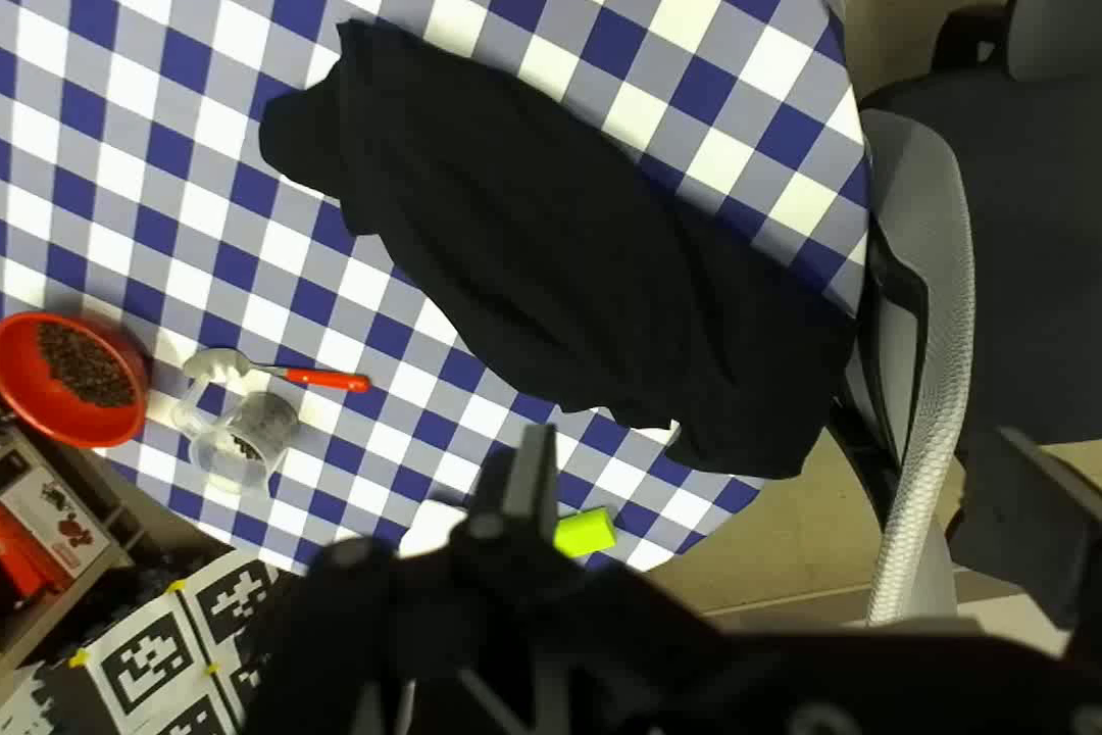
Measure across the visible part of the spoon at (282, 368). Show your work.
True size ≈ 17.6 cm
Edges: (186, 361), (359, 375)
Size in pixels = √((359 - 186)² + (375 - 361)²) = 174 px
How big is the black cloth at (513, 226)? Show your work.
True size ≈ 53.3 cm
Edges: (318, 83), (810, 446)
Size in pixels = √((810 - 318)² + (446 - 83)²) = 611 px
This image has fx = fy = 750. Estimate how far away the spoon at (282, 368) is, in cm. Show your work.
Depth = focal length · true size / size in pixels = 750 · 17.6 / 174 = 75.9 cm
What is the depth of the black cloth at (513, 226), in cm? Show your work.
Depth = focal length · true size / size in pixels = 750 · 53.3 / 611 = 65.4 cm
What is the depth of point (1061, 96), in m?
0.807
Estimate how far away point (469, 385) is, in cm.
76.6
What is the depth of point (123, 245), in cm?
73.1
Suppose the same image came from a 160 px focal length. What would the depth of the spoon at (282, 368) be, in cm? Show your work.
Depth = focal length · true size / size in pixels = 160 · 17.6 / 174 = 16.2 cm
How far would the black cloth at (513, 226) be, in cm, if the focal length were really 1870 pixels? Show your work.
Depth = focal length · true size / size in pixels = 1870 · 53.3 / 611 = 163.1 cm
